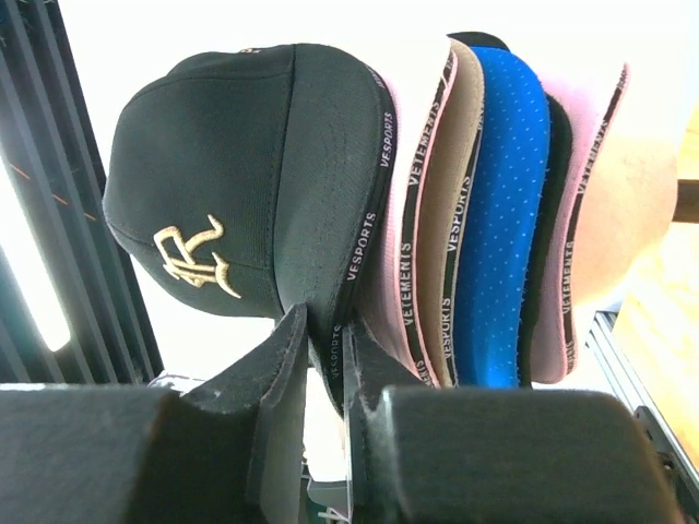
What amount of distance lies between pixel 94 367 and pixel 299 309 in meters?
2.88

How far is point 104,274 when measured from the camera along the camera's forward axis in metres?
2.52

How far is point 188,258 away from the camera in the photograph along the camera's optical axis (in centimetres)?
19.5

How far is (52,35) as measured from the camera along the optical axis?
2.06 meters

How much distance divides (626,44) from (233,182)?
64.6 cm

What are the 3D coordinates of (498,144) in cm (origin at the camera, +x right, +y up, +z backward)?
(5.1, 3.9, -14.2)

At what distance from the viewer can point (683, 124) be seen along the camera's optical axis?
568 mm

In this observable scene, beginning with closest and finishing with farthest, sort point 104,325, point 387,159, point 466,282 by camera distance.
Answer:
point 387,159 → point 466,282 → point 104,325

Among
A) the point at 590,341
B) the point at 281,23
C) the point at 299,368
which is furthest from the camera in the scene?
the point at 590,341

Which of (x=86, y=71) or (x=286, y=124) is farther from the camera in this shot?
(x=86, y=71)

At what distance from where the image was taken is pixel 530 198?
143 mm

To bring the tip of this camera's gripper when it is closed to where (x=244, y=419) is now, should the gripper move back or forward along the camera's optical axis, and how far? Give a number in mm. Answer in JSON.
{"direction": "back", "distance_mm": 100}

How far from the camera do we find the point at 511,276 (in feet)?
0.48

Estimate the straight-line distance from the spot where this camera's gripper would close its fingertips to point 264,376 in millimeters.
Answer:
66

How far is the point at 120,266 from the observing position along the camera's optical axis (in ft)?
8.69

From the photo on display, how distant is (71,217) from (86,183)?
213 millimetres

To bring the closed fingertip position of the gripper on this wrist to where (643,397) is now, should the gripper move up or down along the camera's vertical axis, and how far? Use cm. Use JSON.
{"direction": "down", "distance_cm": 18.2}

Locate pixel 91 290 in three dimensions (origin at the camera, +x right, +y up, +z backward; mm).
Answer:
(-1483, -185, -2448)

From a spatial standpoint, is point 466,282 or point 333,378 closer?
point 333,378

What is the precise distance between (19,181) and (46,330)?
0.73m

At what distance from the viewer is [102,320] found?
2559mm

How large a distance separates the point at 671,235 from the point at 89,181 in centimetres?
262.1

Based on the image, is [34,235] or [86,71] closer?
[86,71]

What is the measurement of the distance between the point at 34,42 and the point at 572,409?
2.70 m

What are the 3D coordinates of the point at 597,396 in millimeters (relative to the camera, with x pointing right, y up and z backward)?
(20, -11, -34)

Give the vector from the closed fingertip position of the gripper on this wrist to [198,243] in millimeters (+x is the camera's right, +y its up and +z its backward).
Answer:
(-60, 26, -42)

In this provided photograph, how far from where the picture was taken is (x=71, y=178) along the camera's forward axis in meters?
2.23
